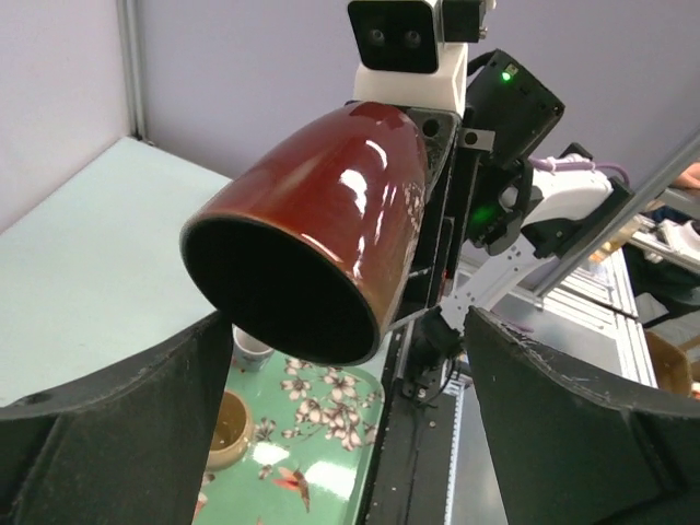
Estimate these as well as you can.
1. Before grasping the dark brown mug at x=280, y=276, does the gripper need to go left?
yes
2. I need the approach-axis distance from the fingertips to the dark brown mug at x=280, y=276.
~1.6 cm
